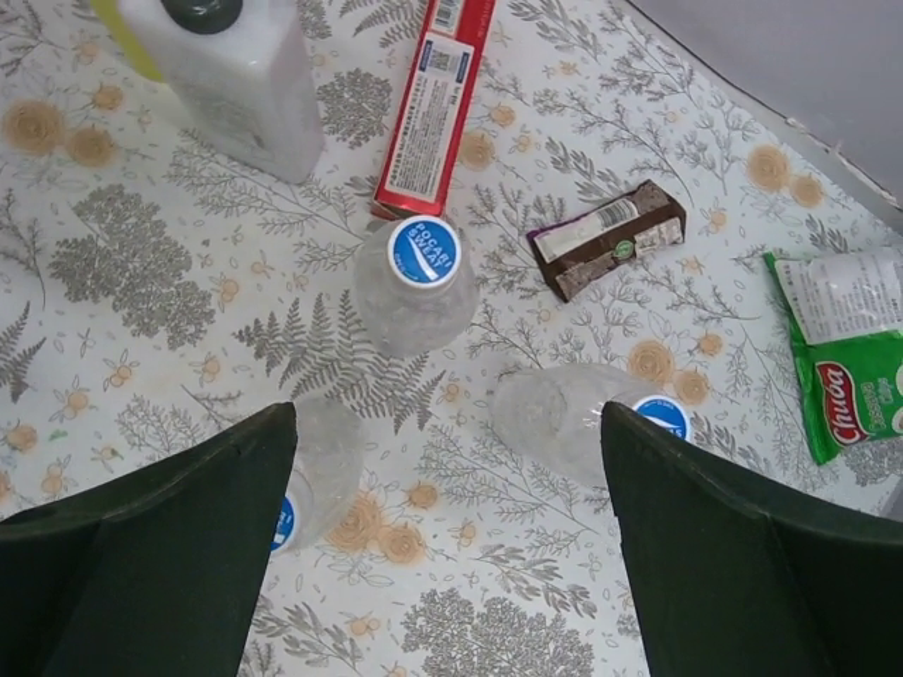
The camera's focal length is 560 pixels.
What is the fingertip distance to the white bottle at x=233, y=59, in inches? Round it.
approximately 8 in
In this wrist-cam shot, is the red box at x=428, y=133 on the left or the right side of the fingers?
left
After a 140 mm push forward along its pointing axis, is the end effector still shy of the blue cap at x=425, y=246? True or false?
false
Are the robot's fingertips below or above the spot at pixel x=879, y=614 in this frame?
above
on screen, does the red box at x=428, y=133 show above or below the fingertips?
above
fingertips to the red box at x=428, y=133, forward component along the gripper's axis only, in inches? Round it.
approximately 11 in
